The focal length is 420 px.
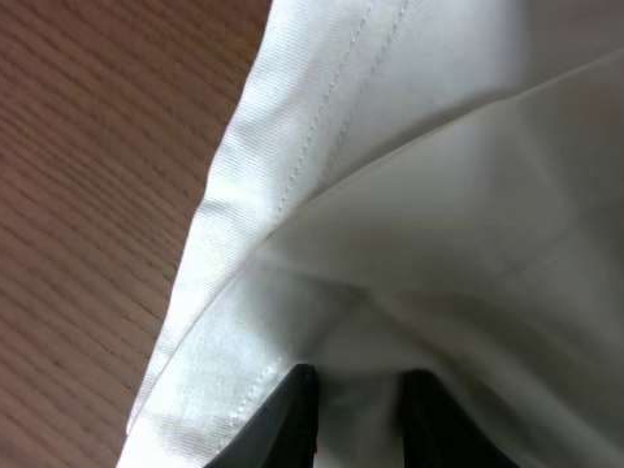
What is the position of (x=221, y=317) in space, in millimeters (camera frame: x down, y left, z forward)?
(20, 21, 103)

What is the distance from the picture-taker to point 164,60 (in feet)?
0.312

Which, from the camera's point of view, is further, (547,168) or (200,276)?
(200,276)

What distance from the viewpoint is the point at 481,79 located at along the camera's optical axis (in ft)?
0.262

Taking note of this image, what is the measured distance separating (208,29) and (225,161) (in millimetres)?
28

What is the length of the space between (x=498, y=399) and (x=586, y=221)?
43 mm

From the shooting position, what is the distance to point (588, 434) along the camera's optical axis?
8.7 centimetres

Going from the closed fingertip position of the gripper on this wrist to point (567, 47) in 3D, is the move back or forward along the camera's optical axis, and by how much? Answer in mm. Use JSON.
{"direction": "back", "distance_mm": 20}

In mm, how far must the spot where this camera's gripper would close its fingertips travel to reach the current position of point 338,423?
11

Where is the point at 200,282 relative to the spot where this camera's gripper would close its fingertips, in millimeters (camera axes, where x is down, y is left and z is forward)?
(-22, 35, 9)

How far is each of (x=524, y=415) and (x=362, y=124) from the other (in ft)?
0.239

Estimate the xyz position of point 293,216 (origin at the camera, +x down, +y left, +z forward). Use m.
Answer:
(-0.004, 0.004, 0.094)

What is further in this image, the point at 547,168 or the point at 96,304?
the point at 96,304

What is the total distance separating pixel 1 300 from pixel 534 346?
0.135 metres

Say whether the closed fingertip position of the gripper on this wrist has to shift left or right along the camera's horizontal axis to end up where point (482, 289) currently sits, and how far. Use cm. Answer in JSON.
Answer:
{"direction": "right", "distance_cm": 2.8}

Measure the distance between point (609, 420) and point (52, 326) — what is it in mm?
138

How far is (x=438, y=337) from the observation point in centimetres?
9.0

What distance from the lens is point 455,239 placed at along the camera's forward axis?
0.282 ft

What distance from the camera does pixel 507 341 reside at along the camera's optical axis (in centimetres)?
8.7

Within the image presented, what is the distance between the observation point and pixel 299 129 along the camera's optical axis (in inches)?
3.54

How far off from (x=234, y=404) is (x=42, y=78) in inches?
3.52

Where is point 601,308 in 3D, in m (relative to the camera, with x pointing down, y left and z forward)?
(0.016, -0.060, 0.082)

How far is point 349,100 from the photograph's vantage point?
87 mm

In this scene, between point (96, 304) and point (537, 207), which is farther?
point (96, 304)

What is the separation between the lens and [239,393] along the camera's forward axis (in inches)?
4.14
